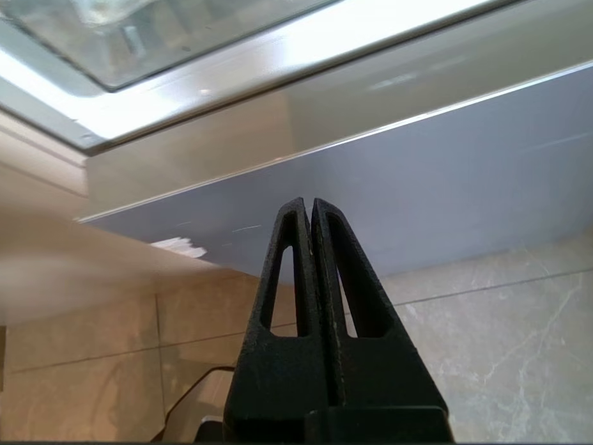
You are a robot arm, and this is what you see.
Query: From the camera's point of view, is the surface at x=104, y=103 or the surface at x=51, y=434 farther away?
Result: The surface at x=51, y=434.
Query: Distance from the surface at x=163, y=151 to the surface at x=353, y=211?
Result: 8.6in.
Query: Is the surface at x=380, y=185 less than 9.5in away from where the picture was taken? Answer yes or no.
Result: No.
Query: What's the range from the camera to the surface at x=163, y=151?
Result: 13.1in.
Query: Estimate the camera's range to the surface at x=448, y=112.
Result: 11.5in.
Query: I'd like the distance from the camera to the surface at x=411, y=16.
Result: 11.5in.
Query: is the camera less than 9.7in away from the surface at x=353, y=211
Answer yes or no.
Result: No.
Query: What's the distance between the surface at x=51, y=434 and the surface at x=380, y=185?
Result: 51.3in.
